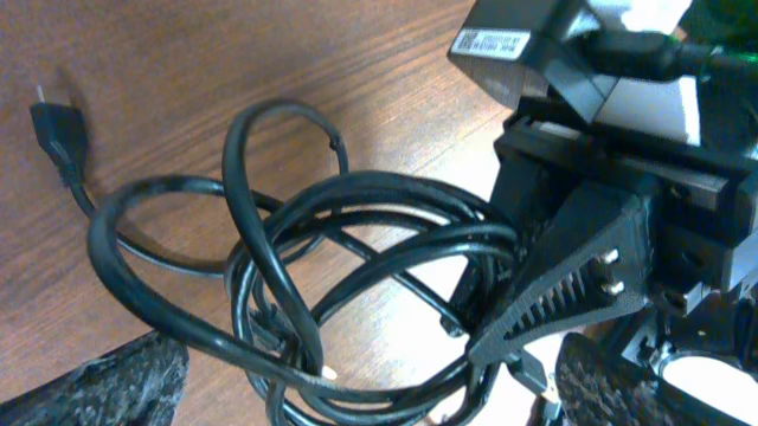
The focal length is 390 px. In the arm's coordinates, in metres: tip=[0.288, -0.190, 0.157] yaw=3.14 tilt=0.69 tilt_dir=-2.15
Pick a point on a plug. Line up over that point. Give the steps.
Plug: at (56, 118)
Where the gripper would land: (325, 321)
Offset right in the picture ≈ -0.113 m
Offset up in the picture ≈ 0.090 m
Picture right, in the arm's axes = (cos(yaw), sin(yaw)) = (cos(3.14), sin(3.14)) = (-1.000, 0.002)
Picture up, in the arm's axes = (-sin(yaw), cos(yaw)) = (-0.002, -1.000)
Move = offset right × picture right + offset up × picture up = -0.113 × (-1.000, 0.002) + 0.090 × (-0.002, -1.000) = (0.113, -0.090) m
Goal = tip + move = (0.288, -0.190) + (0.113, -0.090) = (0.401, -0.280) m
Distance to move = √(0.113² + (-0.090)²) = 0.144 m
Lined up before moving (within 0.02 m)? 0.144 ≥ 0.02, so no
